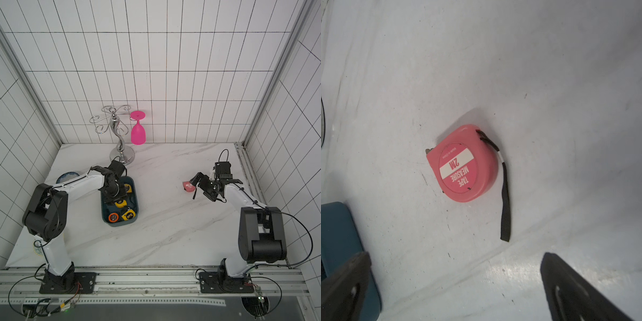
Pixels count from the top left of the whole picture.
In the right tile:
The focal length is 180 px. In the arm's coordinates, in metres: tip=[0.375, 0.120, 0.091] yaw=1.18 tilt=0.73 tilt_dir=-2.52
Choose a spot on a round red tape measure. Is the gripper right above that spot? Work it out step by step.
Round red tape measure: at (464, 163)
Where the gripper would land: (509, 216)
Offset right in the image ≈ -0.033 m
Offset up in the image ≈ 0.041 m
Image right, in the arm's axes = (cos(yaw), sin(yaw)) = (cos(1.18), sin(1.18)) = (0.381, 0.925)
Image up, in the arm's axes = (-sin(yaw), cos(yaw)) = (-0.925, 0.381)
Move = offset right × image right + offset up × image up = -0.033 × (0.381, 0.925) + 0.041 × (-0.925, 0.381) = (-0.050, -0.015) m
New position = tip + move = (0.375, 0.120) + (-0.050, -0.015) = (0.325, 0.105) m
Length of the move = √((-0.050)² + (-0.015)²) = 0.052 m
Lined up (within 0.02 m)? 0.052 ≥ 0.02, so no
